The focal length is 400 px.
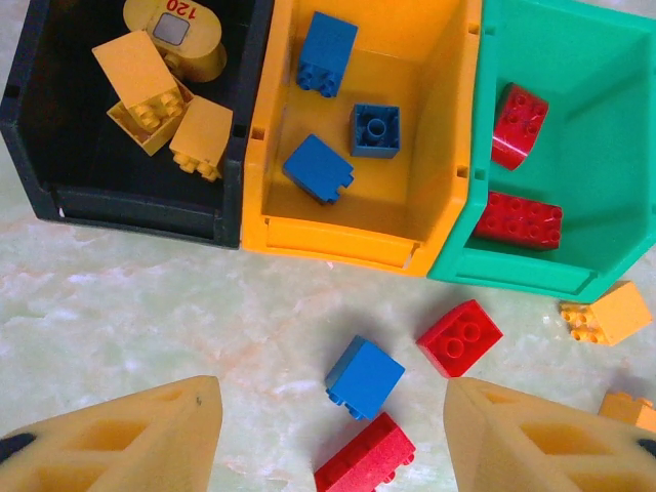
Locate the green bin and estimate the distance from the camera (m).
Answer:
(513, 271), 0.260 m

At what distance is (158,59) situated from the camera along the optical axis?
0.230 m

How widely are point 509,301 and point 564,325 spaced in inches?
1.86

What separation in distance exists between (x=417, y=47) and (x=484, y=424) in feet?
0.944

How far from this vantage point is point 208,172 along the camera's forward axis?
256 mm

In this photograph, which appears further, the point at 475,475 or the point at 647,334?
the point at 647,334

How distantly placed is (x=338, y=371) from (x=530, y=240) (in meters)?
0.162

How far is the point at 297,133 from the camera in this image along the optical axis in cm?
29.1

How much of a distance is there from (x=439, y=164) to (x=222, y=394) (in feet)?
0.665

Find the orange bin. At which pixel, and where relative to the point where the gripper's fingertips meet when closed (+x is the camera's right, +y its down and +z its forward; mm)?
(338, 241), offset (5, -32, 151)

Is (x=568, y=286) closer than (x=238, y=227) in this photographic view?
No

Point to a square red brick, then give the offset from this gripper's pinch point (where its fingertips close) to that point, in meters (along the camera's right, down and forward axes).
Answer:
(460,336), offset (0.089, 0.032, 0.177)

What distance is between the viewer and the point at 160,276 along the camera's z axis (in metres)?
0.271

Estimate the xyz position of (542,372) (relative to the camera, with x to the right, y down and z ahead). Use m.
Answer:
(0.160, 0.094, 0.297)

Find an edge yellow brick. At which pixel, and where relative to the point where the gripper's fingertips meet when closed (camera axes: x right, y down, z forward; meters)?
(630, 411), offset (0.209, 0.085, 0.181)

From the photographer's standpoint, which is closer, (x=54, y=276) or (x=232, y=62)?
(x=54, y=276)

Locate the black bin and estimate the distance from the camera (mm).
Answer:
(134, 210), 235 mm

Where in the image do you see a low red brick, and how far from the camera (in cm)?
(364, 462), 24.3 cm

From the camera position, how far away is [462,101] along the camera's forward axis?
0.750 ft

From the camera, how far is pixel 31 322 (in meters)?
0.257

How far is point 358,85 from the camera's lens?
0.303 metres

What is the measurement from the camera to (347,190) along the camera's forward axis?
0.291m

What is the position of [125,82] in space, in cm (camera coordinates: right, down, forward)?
(-11.4, -9.2, 22.6)
